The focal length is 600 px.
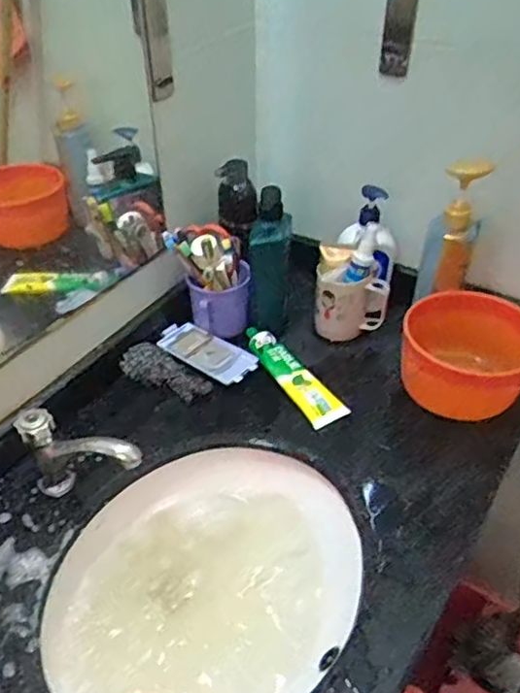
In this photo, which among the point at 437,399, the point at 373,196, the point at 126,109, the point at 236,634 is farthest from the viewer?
the point at 126,109

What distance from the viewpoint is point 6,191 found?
1.113 meters

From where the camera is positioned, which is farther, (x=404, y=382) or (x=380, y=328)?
(x=380, y=328)

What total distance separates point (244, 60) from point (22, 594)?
80.5cm

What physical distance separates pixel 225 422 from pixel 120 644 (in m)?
0.314

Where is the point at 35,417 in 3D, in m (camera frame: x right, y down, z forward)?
(-0.249, 0.080, 0.650)

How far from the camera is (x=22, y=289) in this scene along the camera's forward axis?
3.312ft

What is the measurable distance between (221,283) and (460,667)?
0.746m

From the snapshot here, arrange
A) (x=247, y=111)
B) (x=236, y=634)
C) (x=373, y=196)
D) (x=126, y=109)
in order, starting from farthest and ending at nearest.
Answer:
(x=126, y=109) > (x=247, y=111) > (x=373, y=196) > (x=236, y=634)

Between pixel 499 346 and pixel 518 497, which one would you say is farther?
pixel 518 497

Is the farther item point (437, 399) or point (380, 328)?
point (380, 328)

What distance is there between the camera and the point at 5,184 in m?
1.111

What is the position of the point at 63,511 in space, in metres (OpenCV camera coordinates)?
(-0.234, 0.197, 0.686)

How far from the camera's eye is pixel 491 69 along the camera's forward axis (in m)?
0.806

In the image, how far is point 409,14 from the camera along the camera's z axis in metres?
0.793

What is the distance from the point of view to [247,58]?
95.8 cm

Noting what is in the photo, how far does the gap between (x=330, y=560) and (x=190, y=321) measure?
429 millimetres

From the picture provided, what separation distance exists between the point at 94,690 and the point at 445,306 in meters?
0.640

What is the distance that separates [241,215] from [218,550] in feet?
1.552

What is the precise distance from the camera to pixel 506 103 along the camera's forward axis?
0.783 m

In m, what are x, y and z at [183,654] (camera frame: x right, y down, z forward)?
(-0.086, 0.344, 0.625)

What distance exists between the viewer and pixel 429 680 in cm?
96.9

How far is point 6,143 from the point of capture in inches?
47.35
